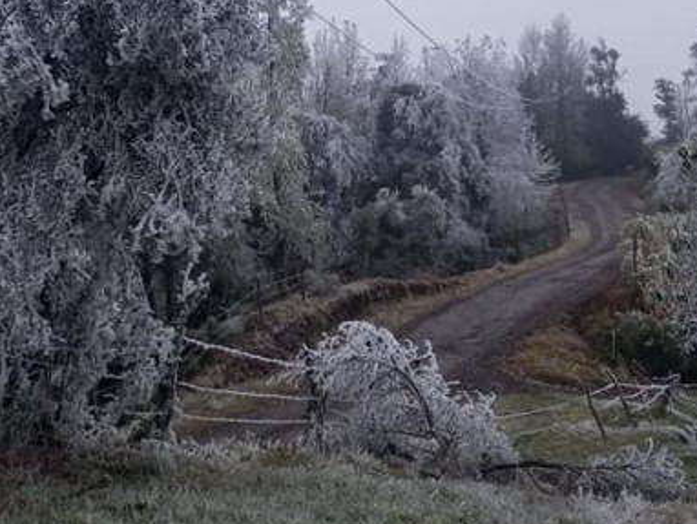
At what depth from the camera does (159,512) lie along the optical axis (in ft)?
19.2

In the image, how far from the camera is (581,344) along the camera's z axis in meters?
28.6

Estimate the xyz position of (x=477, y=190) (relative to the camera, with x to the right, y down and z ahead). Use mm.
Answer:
(5382, -3024, 42811)

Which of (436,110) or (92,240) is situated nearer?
(92,240)

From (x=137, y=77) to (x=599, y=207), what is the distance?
5387cm

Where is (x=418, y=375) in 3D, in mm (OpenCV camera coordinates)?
(681, 1100, 10139)

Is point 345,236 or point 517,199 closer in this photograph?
point 345,236

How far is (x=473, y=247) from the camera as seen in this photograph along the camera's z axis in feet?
134

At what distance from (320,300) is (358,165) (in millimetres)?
11565

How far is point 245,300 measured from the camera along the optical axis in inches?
1034

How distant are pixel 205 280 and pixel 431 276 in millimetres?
27309

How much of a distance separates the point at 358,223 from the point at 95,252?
2820 cm

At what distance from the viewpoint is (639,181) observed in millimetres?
65179

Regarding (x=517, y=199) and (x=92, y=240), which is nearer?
(x=92, y=240)

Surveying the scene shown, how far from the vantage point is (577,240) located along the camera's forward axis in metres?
48.9

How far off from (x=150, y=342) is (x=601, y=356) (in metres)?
22.2

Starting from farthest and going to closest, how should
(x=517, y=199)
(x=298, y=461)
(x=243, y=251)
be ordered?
(x=517, y=199) → (x=243, y=251) → (x=298, y=461)

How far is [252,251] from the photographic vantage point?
88.8 ft

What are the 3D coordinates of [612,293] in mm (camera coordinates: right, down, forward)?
(8309, 934, 32776)

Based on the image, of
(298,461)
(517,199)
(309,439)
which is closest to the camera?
(298,461)

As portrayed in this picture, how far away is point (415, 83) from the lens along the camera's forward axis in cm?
4024

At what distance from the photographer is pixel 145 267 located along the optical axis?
11031 millimetres

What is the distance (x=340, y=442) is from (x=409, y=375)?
1021 millimetres
